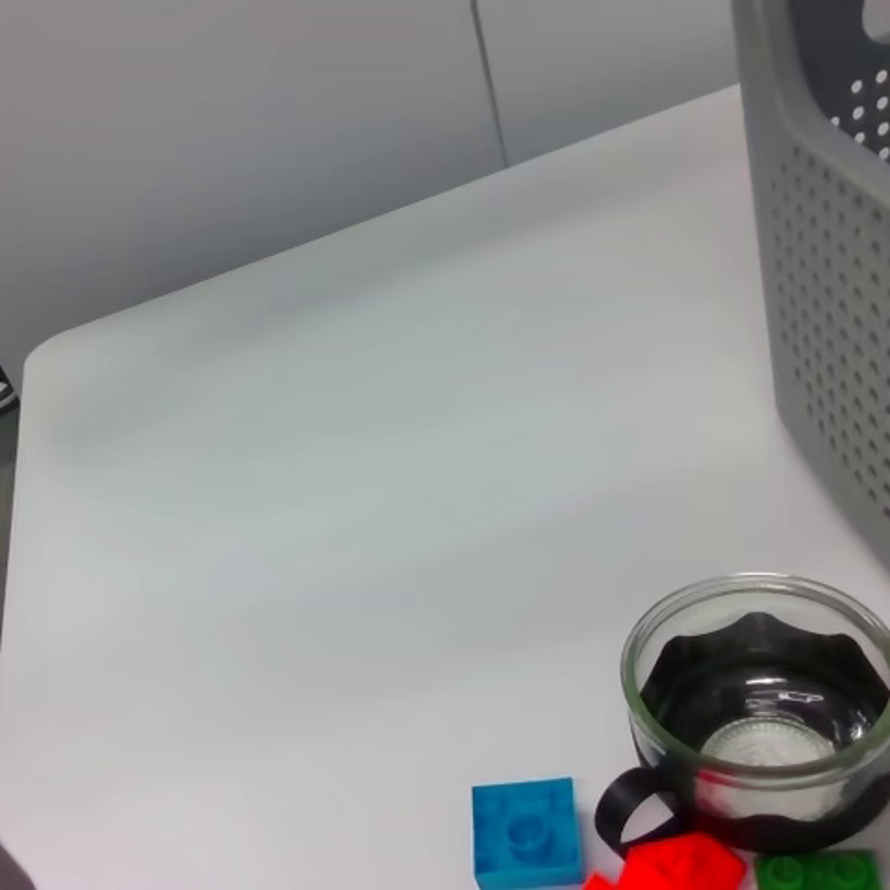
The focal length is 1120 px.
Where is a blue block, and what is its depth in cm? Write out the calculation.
Position in the image: (525, 824)
Edges: (474, 838), (578, 831)
Apparent size = sqrt((578 - 474)^2 + (838 - 831)^2) = 104 px
Actual size: about 3.1 cm
Depth = focal length * actual size / apparent size = 1120 * 3.1 / 104 = 33.4 cm
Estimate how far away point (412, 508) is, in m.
0.49
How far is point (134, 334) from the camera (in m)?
0.70
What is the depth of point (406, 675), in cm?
41.9
